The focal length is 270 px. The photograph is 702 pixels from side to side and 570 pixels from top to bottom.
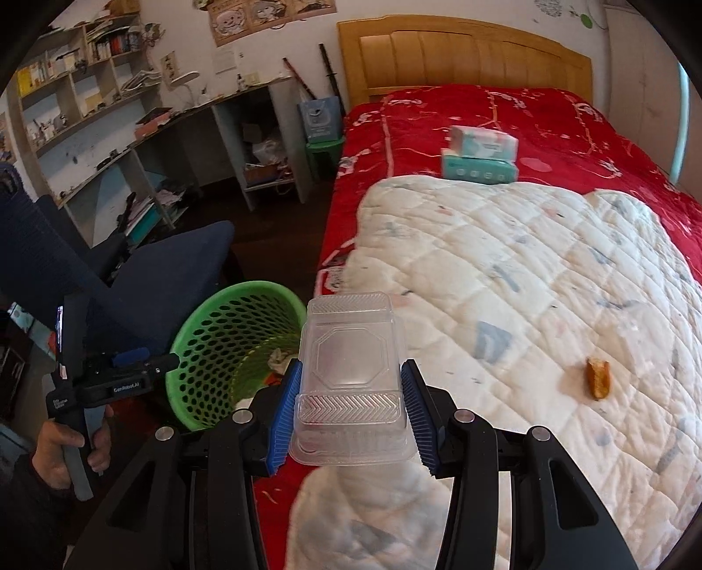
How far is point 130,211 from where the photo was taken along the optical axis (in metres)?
1.312

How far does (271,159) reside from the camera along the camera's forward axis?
138.3 centimetres

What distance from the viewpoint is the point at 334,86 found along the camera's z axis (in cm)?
130.2

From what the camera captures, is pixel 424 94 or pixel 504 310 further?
pixel 424 94

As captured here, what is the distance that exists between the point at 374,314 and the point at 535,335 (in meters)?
0.179

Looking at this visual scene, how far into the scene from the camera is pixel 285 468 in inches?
9.25

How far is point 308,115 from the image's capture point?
1348 millimetres

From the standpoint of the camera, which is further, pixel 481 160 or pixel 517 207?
pixel 481 160

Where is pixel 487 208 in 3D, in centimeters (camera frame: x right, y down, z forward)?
(20.8, -13.6, 35.7)

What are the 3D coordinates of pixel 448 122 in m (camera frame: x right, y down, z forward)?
(0.340, -0.611, 0.751)

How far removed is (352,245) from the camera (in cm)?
44.1

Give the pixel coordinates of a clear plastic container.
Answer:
(351, 377)

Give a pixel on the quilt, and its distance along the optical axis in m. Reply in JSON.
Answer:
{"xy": [527, 307], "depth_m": 0.238}

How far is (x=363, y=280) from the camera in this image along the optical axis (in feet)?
0.991

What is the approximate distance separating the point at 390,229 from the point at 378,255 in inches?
2.47

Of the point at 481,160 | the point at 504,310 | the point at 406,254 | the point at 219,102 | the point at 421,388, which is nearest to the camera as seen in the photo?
the point at 421,388

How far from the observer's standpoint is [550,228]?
1.062ft

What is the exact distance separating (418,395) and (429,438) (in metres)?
0.021

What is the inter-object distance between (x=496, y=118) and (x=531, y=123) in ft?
0.673
